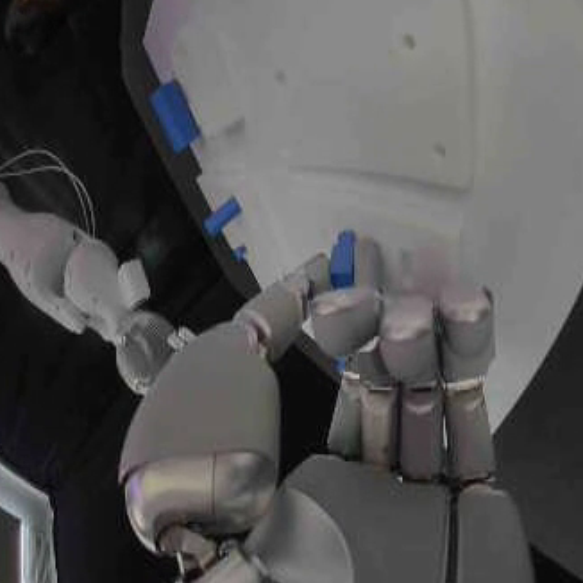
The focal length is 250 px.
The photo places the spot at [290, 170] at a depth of 0.161 m.
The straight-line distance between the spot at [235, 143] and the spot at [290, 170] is 0.074 m.
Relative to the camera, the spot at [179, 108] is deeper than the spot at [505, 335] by 0.125 m.
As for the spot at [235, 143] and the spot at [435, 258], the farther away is the spot at [235, 143].
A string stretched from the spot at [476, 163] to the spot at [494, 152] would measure 0.008 m.
